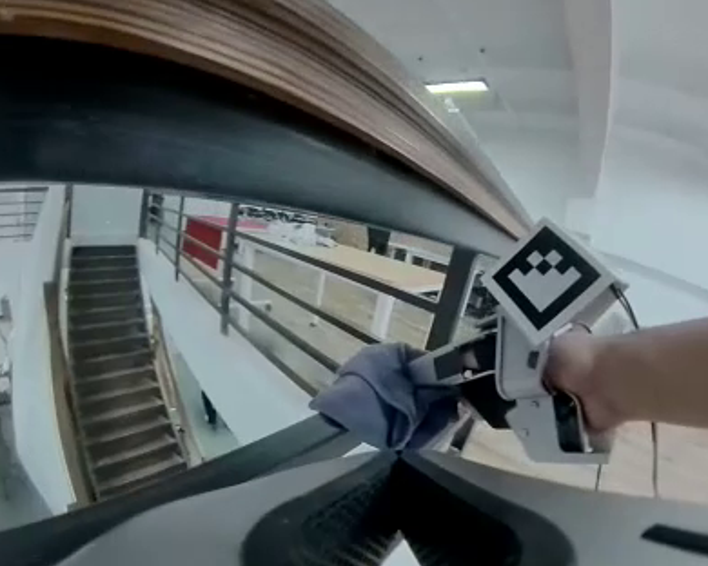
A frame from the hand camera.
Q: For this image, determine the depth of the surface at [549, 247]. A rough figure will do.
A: 155 mm
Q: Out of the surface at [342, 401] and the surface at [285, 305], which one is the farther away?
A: the surface at [285, 305]
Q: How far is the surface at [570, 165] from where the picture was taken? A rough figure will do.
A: 3204 mm
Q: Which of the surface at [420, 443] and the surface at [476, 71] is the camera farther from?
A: the surface at [476, 71]
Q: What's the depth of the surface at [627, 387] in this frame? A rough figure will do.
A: 114 mm
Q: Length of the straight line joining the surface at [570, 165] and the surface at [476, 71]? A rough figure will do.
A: 1935 mm
